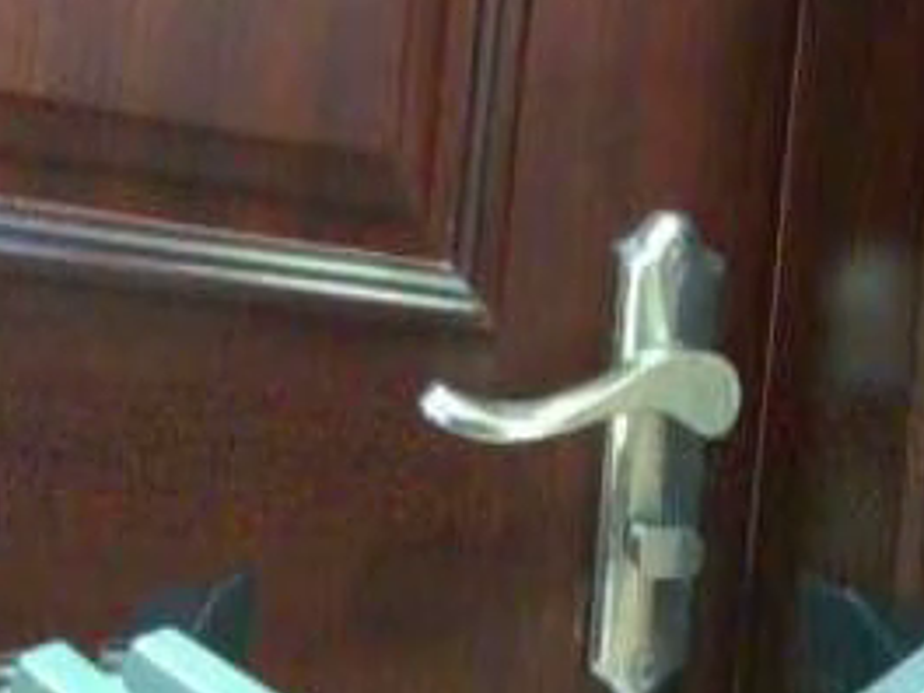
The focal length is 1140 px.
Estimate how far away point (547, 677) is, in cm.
45.8
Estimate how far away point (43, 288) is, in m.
0.412
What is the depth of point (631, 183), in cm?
46.1
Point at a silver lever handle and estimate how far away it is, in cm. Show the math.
Position in the image: (687, 386)
Endpoints: (421, 403), (739, 391)
Size in pixels = √((739 − 421)² + (403 − 391)²) = 318 px
Actual size ≈ 12.0 cm
Distance from the camera = focal length × actual size ÷ size in pixels = 1140 × 12.0 ÷ 318 = 43.0 cm
